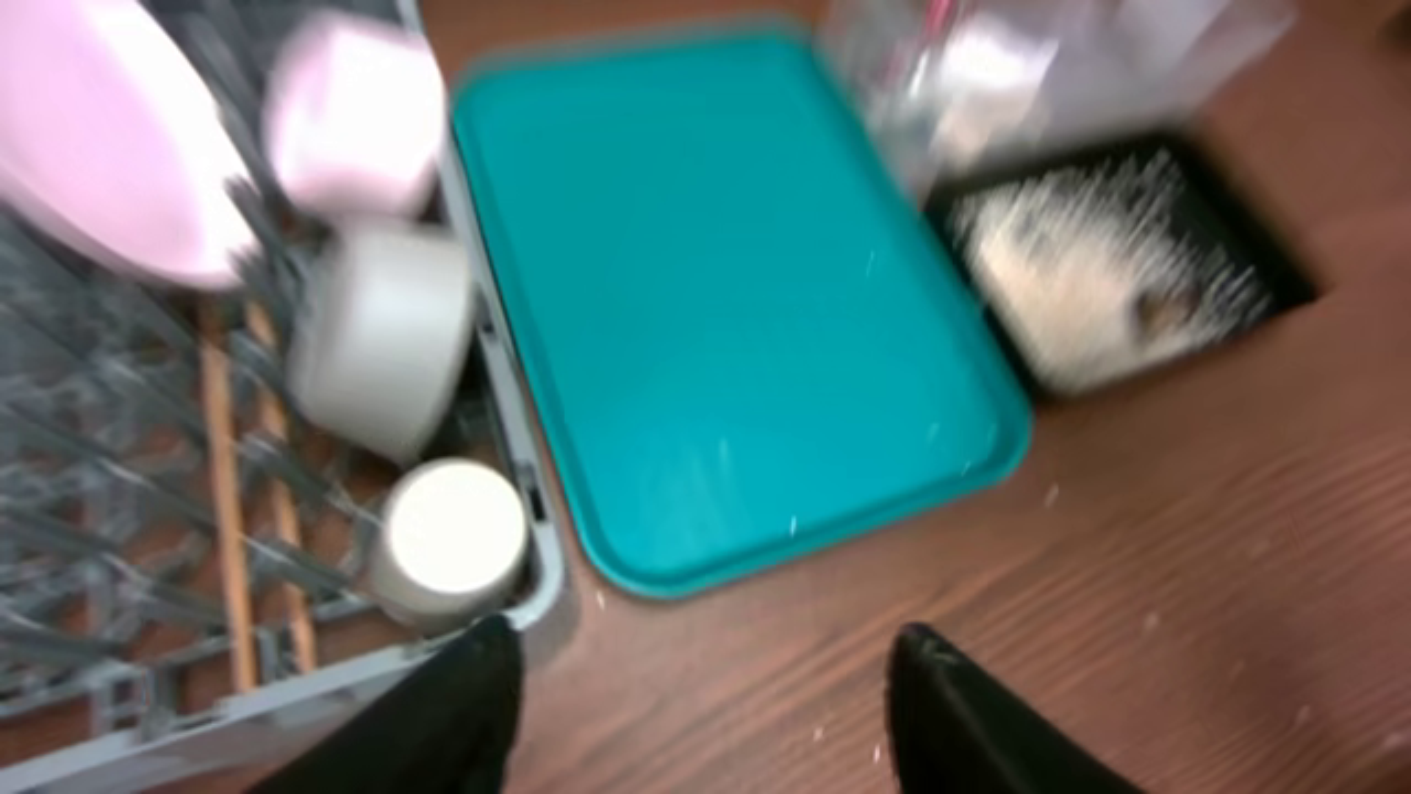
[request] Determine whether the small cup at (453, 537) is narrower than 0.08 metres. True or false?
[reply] true
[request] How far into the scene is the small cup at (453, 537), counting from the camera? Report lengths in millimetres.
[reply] 300
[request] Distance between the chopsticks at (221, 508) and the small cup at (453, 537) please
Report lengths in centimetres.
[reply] 16.2
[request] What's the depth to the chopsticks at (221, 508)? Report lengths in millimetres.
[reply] 369
